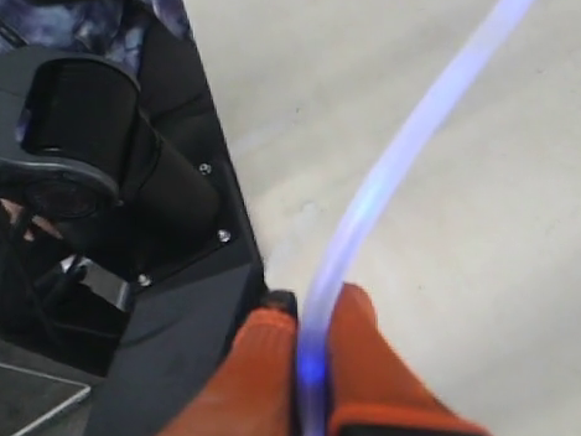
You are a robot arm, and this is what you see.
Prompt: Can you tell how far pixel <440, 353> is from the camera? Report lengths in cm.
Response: Around 37.2 cm.

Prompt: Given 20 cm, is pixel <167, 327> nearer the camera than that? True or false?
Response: False.

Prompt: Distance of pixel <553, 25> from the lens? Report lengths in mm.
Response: Around 456 mm.

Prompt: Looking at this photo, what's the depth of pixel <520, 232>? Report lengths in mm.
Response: Around 387 mm.

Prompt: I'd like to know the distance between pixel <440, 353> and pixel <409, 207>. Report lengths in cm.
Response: Around 10.7 cm.

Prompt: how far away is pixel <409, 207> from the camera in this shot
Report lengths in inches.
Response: Around 17.0 in.

